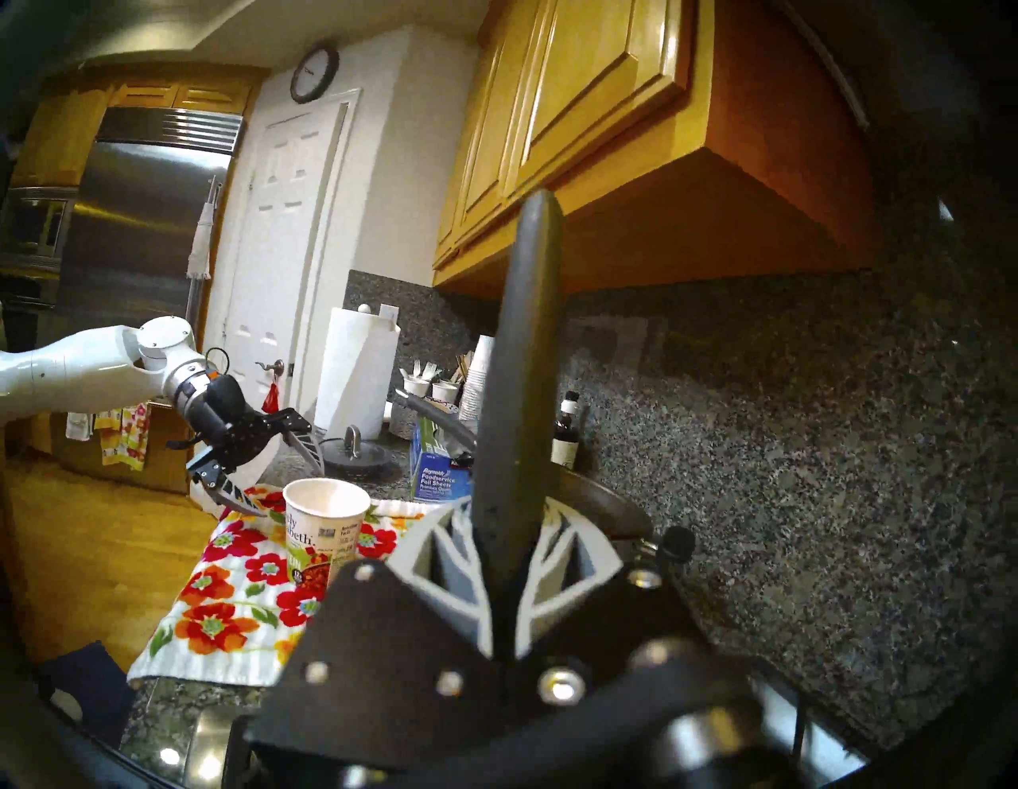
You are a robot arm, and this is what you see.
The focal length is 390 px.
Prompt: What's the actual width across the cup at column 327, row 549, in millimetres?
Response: 72 mm

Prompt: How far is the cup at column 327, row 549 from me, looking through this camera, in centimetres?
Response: 36.3 cm

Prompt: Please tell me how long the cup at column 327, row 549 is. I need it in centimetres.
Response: 11.6 cm

